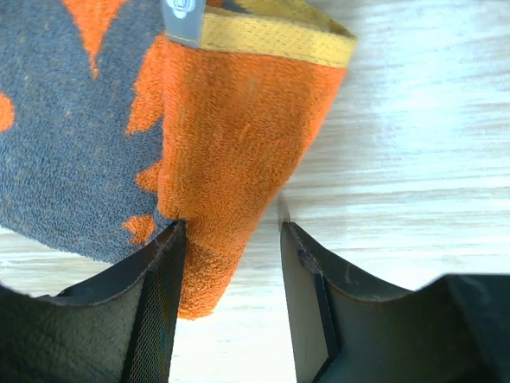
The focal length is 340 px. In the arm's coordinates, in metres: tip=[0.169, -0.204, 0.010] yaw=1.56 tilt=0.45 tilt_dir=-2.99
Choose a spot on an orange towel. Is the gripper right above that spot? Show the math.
Orange towel: pixel (244, 136)
Spot straight below the gripper: (236, 230)
Error right in the image ≈ 0.004 m
Error up in the image ≈ 0.045 m
Image right, in the arm's axes = (cos(yaw), sin(yaw)) = (cos(1.56), sin(1.56)) = (0.011, 1.000)
Image up, in the arm's axes = (-sin(yaw), cos(yaw)) = (-1.000, 0.011)
Move = error right × image right + error up × image up = 0.004 × (0.011, 1.000) + 0.045 × (-1.000, 0.011) = (-0.045, 0.004) m
Target = tip + move = (0.169, -0.204) + (-0.045, 0.004) = (0.124, -0.200) m
Distance to move = √((-0.045)² + 0.004²) = 0.045 m
Lined up (within 0.02 m)? 0.045 ≥ 0.02, so no
